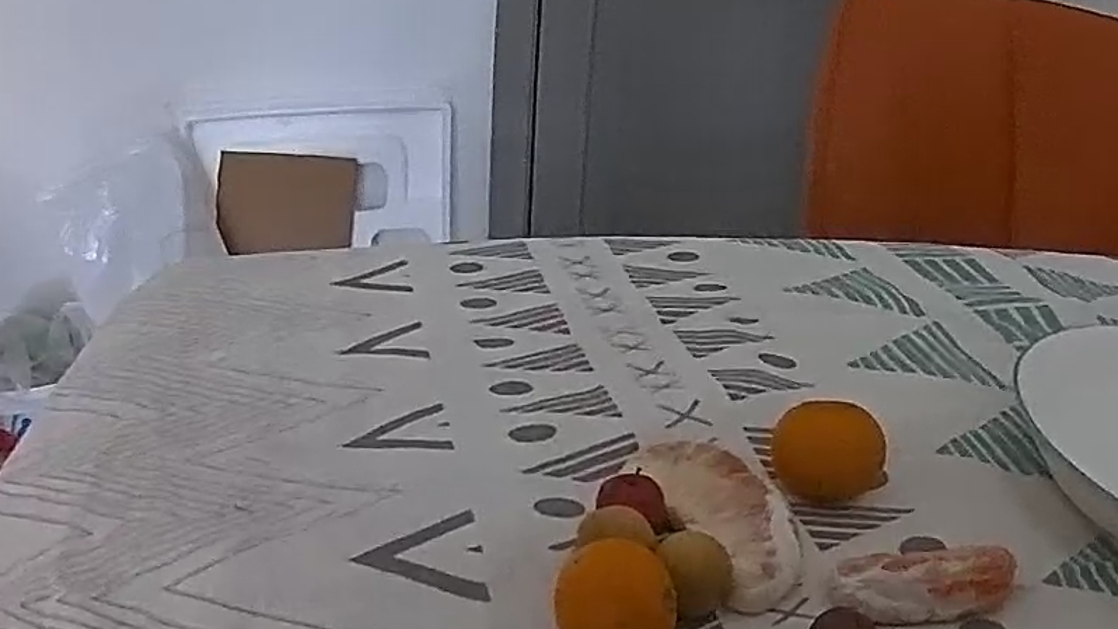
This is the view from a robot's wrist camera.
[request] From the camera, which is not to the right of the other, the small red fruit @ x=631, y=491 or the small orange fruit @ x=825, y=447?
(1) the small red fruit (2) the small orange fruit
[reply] 1
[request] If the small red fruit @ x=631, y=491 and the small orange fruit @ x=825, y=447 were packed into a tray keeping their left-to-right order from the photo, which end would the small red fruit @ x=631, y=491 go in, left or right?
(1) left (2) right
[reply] 1
